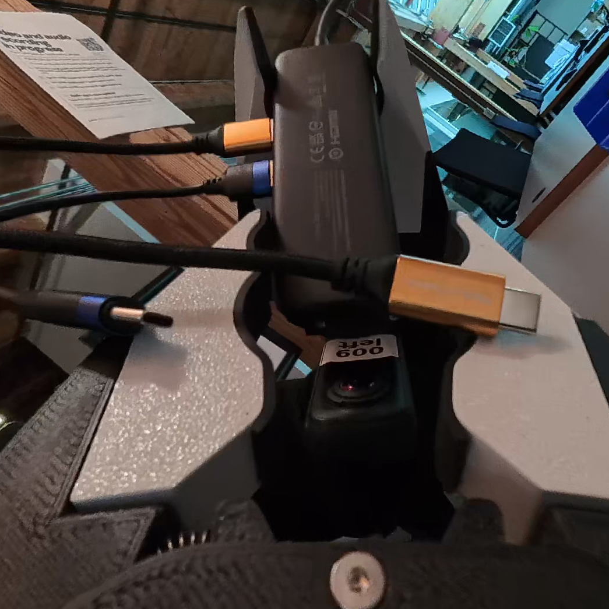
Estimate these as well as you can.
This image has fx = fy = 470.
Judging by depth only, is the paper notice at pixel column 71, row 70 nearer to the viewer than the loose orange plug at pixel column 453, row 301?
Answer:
Nope.
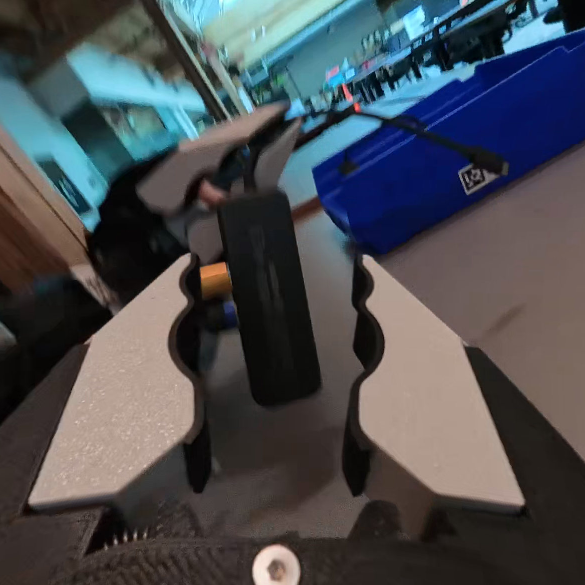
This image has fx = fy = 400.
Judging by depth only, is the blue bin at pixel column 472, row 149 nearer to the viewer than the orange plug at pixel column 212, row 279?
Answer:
Nope.
